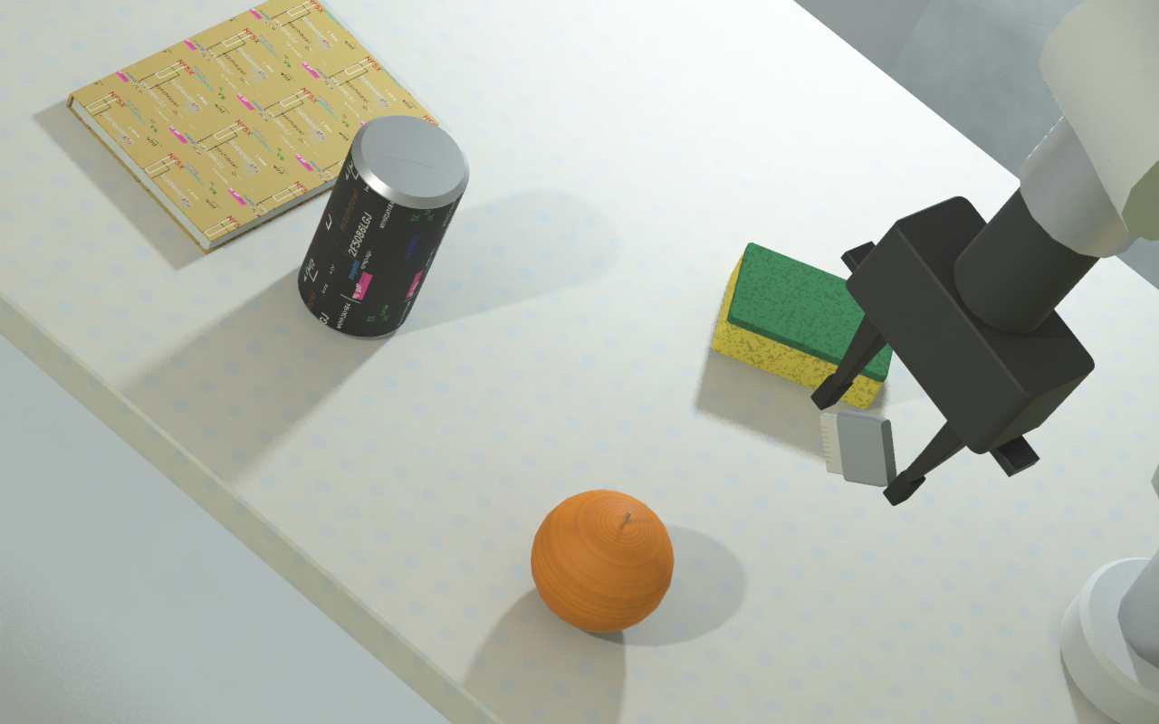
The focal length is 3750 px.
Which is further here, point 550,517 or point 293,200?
point 293,200

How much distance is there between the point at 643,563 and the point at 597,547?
2.6 cm

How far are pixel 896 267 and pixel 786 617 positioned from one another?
1.324 ft

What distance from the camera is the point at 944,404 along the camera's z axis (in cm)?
171.0

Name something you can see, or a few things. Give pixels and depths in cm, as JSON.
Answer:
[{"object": "can", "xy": [382, 225], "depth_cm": 201.5}]

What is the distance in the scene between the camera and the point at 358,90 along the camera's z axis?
2.19 meters

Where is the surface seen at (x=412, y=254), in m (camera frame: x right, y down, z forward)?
(-0.091, -0.058, 2.036)

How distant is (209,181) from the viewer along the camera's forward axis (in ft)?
6.93

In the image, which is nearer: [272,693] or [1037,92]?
[272,693]

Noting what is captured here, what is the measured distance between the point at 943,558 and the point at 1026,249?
0.50 meters

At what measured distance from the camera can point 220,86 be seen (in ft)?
7.08

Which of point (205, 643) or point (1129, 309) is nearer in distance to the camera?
point (1129, 309)

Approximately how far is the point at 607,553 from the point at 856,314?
11.37 inches

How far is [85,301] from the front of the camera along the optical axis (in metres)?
2.04

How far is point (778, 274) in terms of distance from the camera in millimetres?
2178

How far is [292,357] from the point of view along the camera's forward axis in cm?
206.7

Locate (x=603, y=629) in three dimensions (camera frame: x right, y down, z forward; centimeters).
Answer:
(1.3, 14.2, 198.8)

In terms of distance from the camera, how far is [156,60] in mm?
2156
